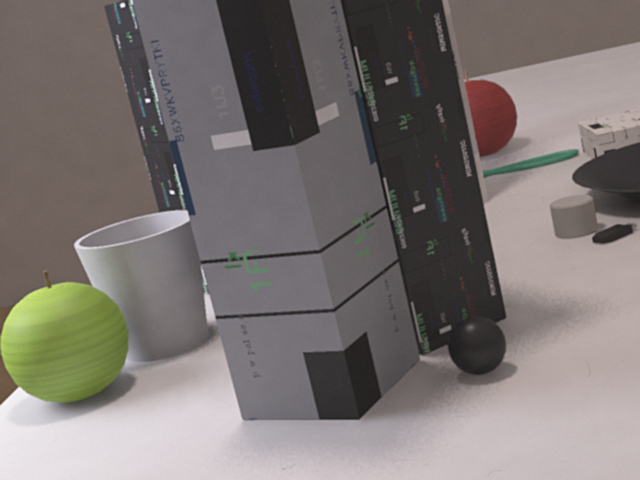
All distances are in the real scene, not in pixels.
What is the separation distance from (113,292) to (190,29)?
0.747ft

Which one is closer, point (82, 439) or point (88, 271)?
point (82, 439)

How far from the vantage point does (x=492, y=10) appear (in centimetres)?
371.3

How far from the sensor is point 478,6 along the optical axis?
12.179 ft

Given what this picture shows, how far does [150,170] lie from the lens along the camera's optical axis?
86.6cm

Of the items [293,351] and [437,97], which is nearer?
[293,351]

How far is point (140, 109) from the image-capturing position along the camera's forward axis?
845mm

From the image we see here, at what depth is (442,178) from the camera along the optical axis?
616 millimetres

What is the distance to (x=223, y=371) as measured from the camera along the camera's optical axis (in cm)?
67.1

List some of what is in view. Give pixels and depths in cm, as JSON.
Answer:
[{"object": "cylinder", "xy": [573, 216], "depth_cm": 76.6}, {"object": "cup", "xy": [151, 281], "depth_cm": 70.2}]

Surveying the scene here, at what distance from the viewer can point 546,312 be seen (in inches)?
25.25

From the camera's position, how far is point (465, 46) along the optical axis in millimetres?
3744

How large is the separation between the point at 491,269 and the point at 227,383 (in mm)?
158

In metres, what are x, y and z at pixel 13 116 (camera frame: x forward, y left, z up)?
(3.877, 1.013, 0.408)

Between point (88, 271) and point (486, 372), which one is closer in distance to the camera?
point (486, 372)

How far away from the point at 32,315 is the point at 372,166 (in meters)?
0.213

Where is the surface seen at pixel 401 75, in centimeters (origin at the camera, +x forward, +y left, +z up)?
(59.8, -4.1, 8.4)
